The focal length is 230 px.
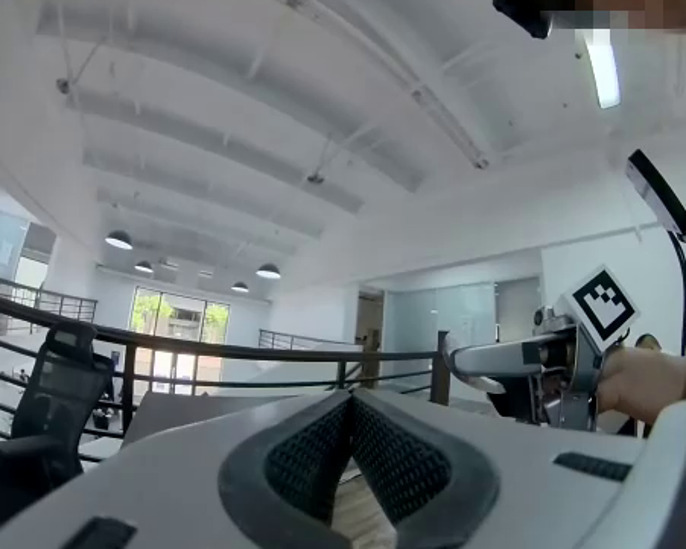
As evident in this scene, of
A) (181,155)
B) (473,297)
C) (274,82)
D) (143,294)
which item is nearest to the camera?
(274,82)

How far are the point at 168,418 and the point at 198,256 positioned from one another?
7675mm

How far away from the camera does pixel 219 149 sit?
340.4cm

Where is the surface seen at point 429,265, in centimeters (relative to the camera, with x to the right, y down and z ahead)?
(139.0, -14.8, 354.6)

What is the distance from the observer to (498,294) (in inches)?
173.30

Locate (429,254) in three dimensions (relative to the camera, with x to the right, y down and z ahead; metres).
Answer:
(1.409, -0.325, 3.592)

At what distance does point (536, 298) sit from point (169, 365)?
11.90m

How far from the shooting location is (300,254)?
6.86 meters

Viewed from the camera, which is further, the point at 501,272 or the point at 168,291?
the point at 168,291

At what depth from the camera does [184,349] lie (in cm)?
115.5

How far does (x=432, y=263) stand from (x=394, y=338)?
3291 mm

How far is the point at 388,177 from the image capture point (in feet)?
11.55

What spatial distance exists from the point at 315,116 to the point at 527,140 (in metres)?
2.89

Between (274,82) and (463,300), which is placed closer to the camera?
(274,82)

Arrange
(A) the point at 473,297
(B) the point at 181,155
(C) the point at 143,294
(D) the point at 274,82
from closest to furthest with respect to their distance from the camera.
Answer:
(D) the point at 274,82 < (B) the point at 181,155 < (A) the point at 473,297 < (C) the point at 143,294

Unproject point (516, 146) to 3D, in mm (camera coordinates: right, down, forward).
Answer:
(2351, -1768, 2445)

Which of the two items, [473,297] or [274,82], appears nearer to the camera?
[274,82]

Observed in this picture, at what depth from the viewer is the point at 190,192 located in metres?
4.44

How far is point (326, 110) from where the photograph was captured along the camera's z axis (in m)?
2.67

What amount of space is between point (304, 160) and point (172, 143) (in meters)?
2.45

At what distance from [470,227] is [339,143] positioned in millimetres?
2239

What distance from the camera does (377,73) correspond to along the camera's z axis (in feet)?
6.86

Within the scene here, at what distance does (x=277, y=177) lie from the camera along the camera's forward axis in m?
4.01
